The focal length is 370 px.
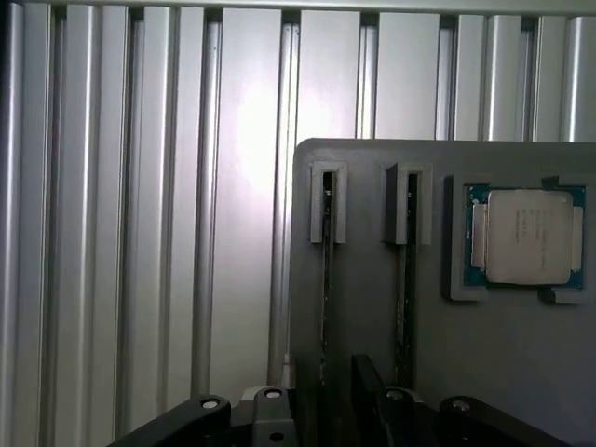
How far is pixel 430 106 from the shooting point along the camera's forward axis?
0.18 metres

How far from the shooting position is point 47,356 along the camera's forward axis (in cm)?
19.2

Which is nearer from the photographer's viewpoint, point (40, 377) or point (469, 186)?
point (469, 186)

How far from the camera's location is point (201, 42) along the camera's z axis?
0.19 m

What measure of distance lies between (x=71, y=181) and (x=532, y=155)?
233 millimetres

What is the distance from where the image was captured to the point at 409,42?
18.4 centimetres

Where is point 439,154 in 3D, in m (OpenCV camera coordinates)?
(0.069, -0.036, 0.176)

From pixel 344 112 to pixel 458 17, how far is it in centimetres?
7.6

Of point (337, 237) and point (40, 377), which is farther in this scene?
point (40, 377)

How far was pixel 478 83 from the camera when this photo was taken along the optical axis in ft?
0.60

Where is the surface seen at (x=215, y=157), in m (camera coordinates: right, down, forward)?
(-0.042, -0.036, 0.191)

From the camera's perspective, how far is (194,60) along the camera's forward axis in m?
0.19

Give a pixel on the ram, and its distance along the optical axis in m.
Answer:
(327, 279), 0.174 m

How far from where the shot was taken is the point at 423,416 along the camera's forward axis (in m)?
0.10

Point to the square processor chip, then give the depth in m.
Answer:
(526,233), 0.162 m

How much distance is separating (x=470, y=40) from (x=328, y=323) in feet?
0.52

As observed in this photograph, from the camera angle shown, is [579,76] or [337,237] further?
[579,76]

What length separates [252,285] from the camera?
18.9 centimetres

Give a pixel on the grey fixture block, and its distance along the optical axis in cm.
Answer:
(372, 233), 17.7 cm

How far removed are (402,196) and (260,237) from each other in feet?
0.24
